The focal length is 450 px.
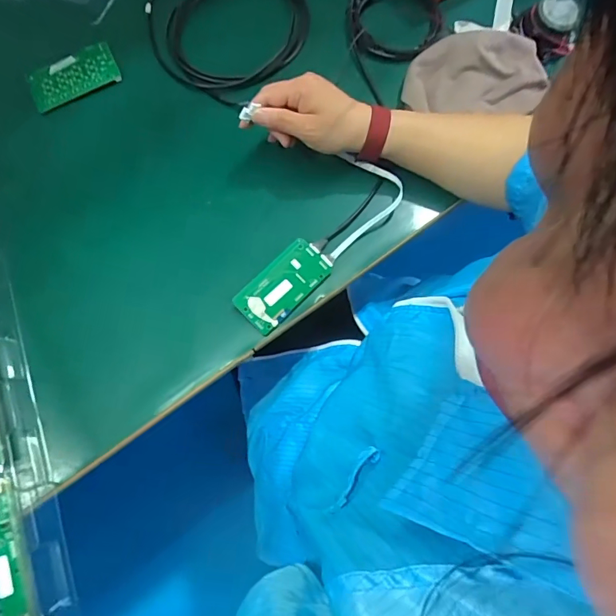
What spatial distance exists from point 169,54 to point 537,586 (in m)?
0.591

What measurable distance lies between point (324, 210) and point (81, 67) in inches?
13.42

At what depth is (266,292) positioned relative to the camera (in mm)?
442

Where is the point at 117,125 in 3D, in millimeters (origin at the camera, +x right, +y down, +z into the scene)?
(-225, -215, 505)

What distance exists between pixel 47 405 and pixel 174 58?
16.24 inches

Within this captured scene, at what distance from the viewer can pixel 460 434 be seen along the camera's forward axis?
0.656 feet

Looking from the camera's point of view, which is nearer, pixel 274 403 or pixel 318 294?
pixel 318 294

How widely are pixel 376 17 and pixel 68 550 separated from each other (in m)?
0.649

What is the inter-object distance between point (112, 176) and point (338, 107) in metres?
0.270

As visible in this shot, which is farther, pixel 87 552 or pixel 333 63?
pixel 333 63

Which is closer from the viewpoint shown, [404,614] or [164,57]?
[404,614]

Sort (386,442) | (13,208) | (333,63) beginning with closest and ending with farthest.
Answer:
(386,442) < (13,208) < (333,63)

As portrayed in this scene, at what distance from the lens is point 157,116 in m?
0.511

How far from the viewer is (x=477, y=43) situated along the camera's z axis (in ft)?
1.603

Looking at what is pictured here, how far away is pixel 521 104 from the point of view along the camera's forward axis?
0.498 metres

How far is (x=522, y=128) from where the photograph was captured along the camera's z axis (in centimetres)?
41.8

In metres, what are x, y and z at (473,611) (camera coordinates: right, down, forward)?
(0.055, 0.101, 0.159)

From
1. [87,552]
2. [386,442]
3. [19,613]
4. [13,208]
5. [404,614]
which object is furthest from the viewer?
[13,208]

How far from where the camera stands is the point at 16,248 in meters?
0.460

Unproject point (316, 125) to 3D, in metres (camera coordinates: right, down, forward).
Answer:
(0.007, -0.175, 0.420)

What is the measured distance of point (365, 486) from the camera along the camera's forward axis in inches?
9.70

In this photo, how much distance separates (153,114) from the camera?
0.511 m

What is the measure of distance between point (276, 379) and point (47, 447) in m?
0.265
